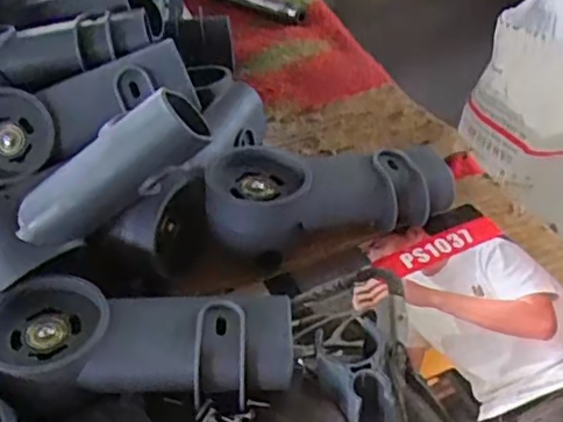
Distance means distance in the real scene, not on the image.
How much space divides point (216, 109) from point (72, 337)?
7.79 inches

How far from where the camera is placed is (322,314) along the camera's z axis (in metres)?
0.410

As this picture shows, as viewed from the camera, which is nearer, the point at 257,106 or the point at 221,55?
the point at 257,106

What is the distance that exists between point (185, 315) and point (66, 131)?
0.181 m

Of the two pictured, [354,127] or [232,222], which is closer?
[232,222]

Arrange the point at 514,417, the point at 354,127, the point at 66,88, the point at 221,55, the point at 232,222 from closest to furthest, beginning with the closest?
the point at 514,417 < the point at 232,222 < the point at 66,88 < the point at 354,127 < the point at 221,55

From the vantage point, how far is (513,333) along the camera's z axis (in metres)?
0.381

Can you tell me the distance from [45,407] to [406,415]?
0.186 meters

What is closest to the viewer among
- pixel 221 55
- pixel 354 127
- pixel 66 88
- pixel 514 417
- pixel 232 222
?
pixel 514 417

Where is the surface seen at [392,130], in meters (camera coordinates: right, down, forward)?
(0.091, -0.066, 0.549)

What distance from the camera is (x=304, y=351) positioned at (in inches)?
15.25

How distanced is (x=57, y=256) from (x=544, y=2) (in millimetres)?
1020

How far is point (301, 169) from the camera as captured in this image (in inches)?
17.35

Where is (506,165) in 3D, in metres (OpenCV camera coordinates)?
(0.347, -0.070, 1.033)

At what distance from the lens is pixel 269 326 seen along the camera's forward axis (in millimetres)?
356

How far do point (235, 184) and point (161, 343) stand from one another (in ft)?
0.410

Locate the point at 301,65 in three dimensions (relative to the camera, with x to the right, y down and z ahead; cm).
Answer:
(2.0, -14.2, 66.1)

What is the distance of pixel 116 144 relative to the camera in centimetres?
35.6

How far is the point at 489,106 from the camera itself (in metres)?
1.041

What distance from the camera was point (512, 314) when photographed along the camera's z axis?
0.389 m

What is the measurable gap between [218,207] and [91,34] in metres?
0.178

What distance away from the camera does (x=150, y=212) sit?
404 mm

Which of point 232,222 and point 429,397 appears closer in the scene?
point 429,397
